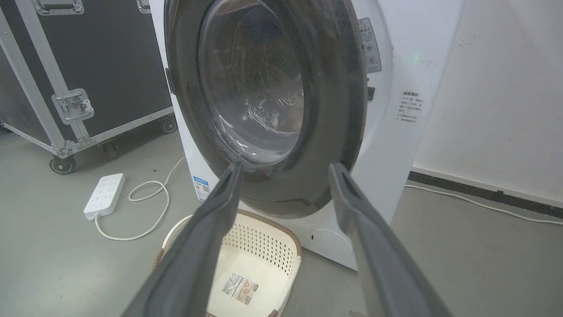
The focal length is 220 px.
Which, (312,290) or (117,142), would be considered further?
(117,142)

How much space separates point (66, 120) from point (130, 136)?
0.526 m

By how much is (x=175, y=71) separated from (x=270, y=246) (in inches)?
19.74

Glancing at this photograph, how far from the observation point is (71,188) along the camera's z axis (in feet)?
3.047

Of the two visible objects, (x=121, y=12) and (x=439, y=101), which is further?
(x=121, y=12)

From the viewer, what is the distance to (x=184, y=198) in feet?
2.817

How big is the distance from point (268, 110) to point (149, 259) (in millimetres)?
562

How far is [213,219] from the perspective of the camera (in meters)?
0.078

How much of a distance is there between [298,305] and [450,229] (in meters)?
0.571

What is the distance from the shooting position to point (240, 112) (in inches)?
21.29

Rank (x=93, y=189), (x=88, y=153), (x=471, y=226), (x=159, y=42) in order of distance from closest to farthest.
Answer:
(x=159, y=42)
(x=471, y=226)
(x=93, y=189)
(x=88, y=153)

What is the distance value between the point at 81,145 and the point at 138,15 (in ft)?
2.179

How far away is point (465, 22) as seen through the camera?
0.632 meters

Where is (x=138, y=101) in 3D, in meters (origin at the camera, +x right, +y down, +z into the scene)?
(-0.746, -0.295, 1.115)

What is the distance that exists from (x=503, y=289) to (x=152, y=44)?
166.0 centimetres

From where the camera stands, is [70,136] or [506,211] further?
[70,136]

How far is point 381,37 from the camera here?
0.316 meters

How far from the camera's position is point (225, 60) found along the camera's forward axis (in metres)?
0.487

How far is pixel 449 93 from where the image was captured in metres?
0.733

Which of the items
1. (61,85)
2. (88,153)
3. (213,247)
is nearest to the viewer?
(213,247)

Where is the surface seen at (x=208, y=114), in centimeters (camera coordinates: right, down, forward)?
(-17.9, -10.7, 53.4)

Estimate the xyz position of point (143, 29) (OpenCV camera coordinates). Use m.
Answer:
(-0.680, -0.634, 1.038)

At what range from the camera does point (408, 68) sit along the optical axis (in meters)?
0.306
